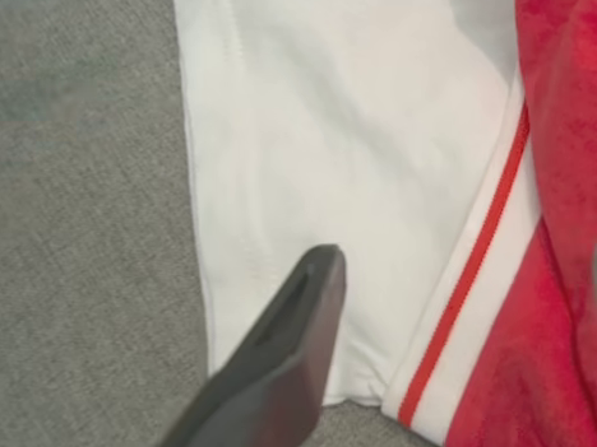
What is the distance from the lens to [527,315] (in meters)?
0.141

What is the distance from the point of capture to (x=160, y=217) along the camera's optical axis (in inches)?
6.98

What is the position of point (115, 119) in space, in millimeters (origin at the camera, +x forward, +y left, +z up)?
(191, 50, 29)

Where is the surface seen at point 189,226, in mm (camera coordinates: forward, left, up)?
(175, 28, -1)

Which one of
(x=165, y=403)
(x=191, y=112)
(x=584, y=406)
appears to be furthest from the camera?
(x=191, y=112)

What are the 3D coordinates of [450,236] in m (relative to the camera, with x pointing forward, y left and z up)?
(0.167, -0.041, -0.004)

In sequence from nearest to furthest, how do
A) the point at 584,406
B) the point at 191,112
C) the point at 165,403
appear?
the point at 584,406 < the point at 165,403 < the point at 191,112

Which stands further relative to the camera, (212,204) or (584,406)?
(212,204)

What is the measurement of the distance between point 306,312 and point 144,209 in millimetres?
98

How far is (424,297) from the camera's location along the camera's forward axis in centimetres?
16.1

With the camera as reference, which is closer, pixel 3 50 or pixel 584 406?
pixel 584 406

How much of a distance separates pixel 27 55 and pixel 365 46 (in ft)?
0.322

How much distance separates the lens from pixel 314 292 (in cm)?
9.5

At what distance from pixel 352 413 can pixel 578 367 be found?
0.055 metres

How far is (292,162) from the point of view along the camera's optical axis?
0.591 ft

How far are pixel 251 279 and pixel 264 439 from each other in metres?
0.091

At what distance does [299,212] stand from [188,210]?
1.14 inches

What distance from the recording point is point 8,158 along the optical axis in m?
0.189

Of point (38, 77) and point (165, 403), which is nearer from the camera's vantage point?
point (165, 403)

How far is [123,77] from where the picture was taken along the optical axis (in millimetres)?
196

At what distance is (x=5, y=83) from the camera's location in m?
0.199

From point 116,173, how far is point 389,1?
3.92 inches

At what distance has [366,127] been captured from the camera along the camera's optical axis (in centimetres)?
18.4
